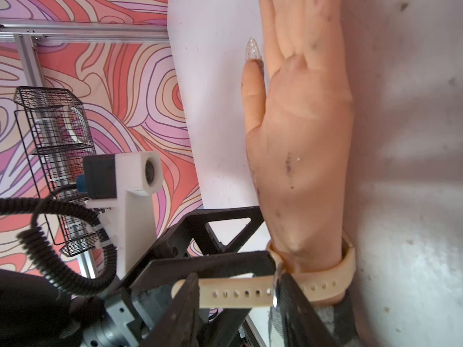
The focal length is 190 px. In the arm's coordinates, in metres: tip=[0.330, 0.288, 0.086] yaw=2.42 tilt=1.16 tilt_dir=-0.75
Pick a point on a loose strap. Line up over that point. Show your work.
Loose strap: at (232, 292)
Going straight down, the gripper lands at: (305, 258)
Offset right in the picture: about -0.006 m
Offset up in the picture: about -0.012 m
Picture right, in the arm's axes = (cos(yaw), sin(yaw)) = (cos(2.42), sin(2.42)) = (-0.751, 0.661)
Picture up, in the arm's axes = (-sin(yaw), cos(yaw)) = (-0.661, -0.751)
Move = offset right * picture right + offset up * picture up = -0.006 * (-0.751, 0.661) + (-0.012) * (-0.661, -0.751) = (0.012, 0.005) m
Goal = tip + move = (0.330, 0.288) + (0.012, 0.005) = (0.342, 0.293) m
Distance to move = sqrt(0.012^2 + 0.005^2) = 0.013 m
Lined up already (within 0.02 m)? 0.013 < 0.02, so yes
